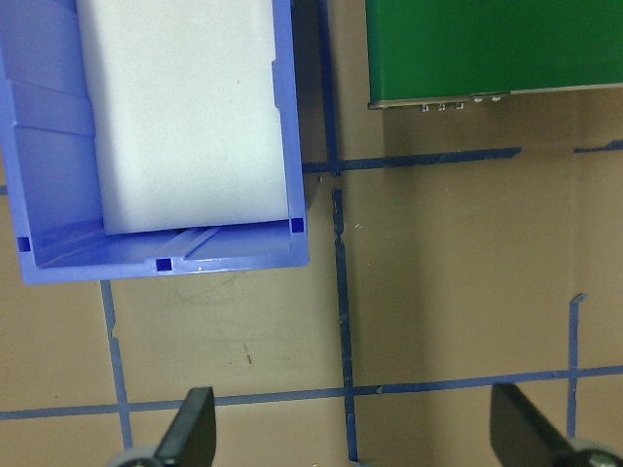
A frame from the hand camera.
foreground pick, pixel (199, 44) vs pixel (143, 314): pixel (199, 44)
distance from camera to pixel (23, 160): 312 mm
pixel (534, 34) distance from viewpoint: 357 mm
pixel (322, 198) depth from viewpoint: 449 mm
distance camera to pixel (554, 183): 447 mm
